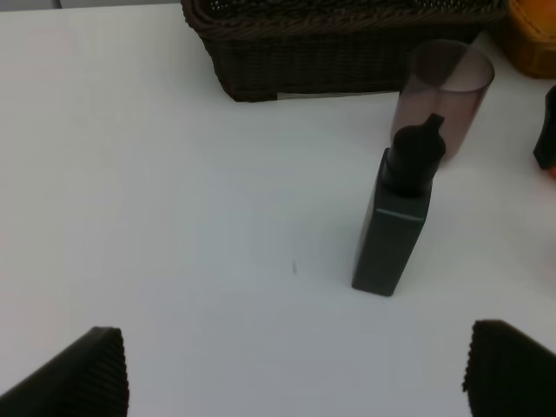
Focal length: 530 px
Question: depth of the surface at x=6, y=59
A rough figure will do.
Answer: about 55 centimeters

Question: am i right that the surface at x=120, y=212 is further from camera than the surface at x=274, y=340
Answer: yes

Question: Tell me how far into the scene the surface at x=307, y=318 sits, measured from the camera. A rough figure will do.
Answer: about 40 centimeters

